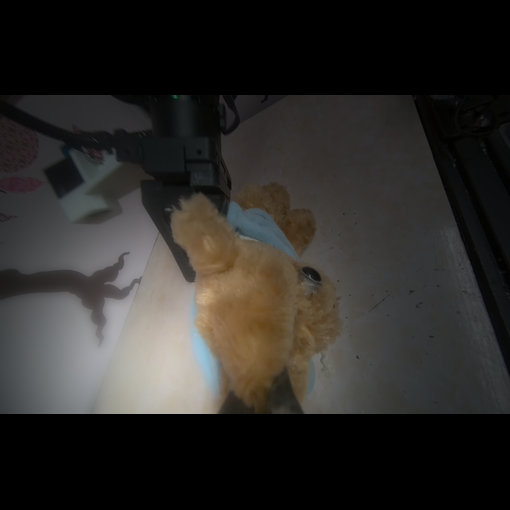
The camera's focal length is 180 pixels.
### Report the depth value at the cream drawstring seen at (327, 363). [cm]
22.3

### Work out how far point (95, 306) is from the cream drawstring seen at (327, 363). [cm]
60.5

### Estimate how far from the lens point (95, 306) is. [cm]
49.4

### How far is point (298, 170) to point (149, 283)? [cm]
49.9

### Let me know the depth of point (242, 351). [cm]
7.4

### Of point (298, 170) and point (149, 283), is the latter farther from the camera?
Yes

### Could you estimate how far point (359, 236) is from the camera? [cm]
26.6

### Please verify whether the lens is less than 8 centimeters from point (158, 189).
No

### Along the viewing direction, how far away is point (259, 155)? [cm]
48.2

